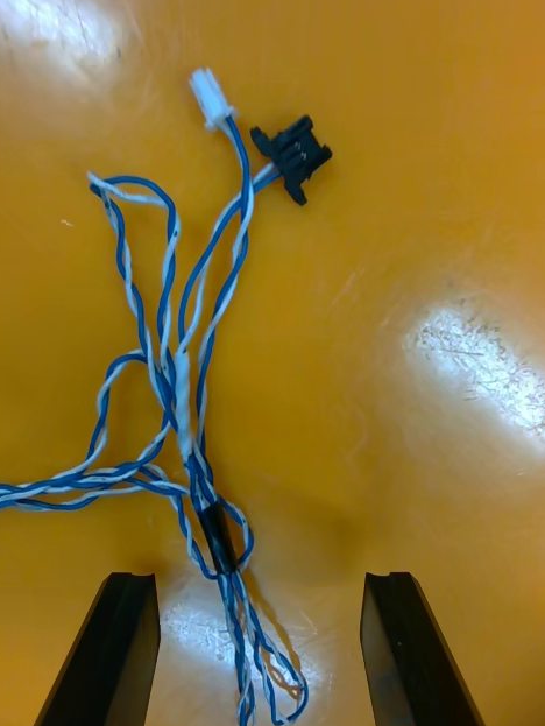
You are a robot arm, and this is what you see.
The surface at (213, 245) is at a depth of 8.9 centimeters.
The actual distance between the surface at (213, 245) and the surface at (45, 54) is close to 4.4 centimeters.
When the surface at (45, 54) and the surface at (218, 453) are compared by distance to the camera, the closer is the surface at (45, 54).
